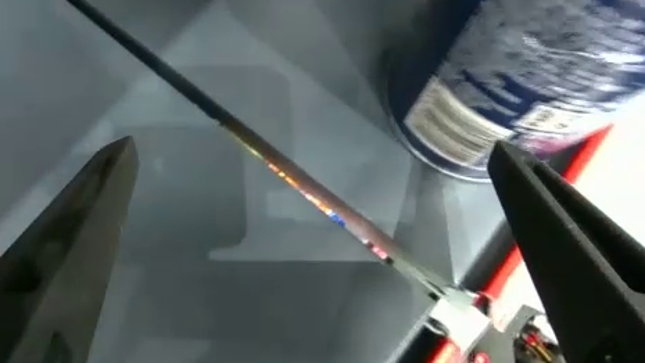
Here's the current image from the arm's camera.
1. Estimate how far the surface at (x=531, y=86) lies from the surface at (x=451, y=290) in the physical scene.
0.08 metres
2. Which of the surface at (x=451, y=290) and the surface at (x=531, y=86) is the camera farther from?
the surface at (x=451, y=290)
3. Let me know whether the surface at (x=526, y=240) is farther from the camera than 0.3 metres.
nope
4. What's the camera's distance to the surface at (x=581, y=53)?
0.09 metres
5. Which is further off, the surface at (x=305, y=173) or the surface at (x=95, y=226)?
the surface at (x=305, y=173)
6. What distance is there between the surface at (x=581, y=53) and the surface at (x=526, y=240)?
0.04 metres
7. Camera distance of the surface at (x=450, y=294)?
0.16 metres
